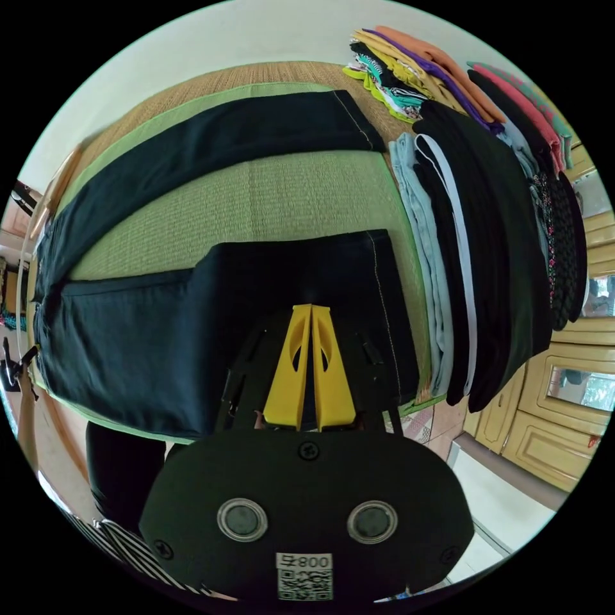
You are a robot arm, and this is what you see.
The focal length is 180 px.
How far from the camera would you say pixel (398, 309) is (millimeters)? 222 mm
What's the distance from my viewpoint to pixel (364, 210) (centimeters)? 23.2 cm
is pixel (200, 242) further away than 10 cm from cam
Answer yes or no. yes
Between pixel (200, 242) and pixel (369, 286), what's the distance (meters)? 0.235 m
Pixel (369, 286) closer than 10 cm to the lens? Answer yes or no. no
